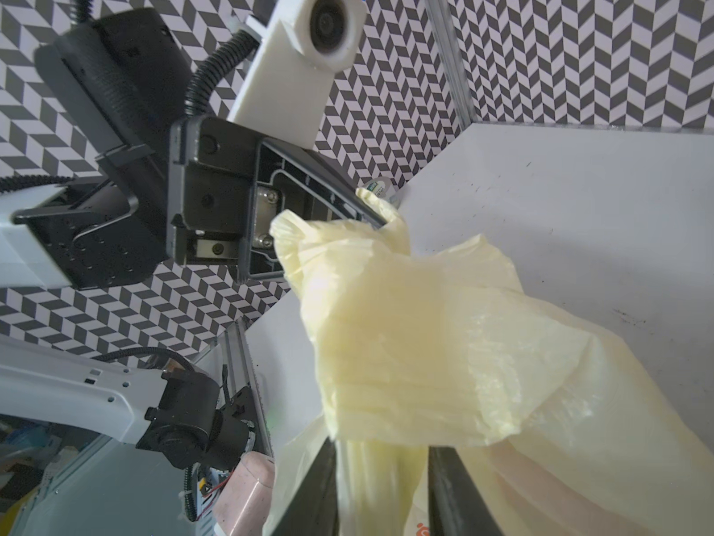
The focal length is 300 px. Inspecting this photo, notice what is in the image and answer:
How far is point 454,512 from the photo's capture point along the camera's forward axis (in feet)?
0.193

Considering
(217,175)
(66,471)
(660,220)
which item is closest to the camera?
(217,175)

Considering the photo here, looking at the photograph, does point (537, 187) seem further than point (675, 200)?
Yes

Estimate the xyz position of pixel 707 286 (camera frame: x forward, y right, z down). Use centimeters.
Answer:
(25.9, 33.3, 1.5)

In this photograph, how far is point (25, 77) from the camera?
1.500 ft

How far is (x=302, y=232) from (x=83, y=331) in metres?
0.708

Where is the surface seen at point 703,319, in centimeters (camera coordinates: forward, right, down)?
(24.5, 31.3, 4.3)

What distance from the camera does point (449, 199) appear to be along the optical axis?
1.881 ft

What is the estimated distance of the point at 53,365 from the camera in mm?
316

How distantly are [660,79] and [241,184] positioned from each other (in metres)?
0.582

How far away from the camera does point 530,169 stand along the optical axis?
503mm

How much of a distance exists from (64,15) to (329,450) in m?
0.656

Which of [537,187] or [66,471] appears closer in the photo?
[537,187]

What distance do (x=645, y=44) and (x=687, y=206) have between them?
0.235 meters

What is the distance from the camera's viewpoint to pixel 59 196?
236 millimetres

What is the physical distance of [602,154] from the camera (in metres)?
0.437

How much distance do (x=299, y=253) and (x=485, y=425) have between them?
0.067 m

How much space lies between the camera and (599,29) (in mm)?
431

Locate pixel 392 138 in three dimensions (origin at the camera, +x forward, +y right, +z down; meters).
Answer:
(0.734, 0.093, -0.293)

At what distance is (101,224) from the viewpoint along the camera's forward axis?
21.9cm

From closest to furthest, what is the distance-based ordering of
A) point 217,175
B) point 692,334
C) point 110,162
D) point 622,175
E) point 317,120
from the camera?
point 217,175 → point 317,120 → point 110,162 → point 692,334 → point 622,175

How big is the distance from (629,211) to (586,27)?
289 mm

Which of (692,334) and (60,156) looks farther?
(60,156)
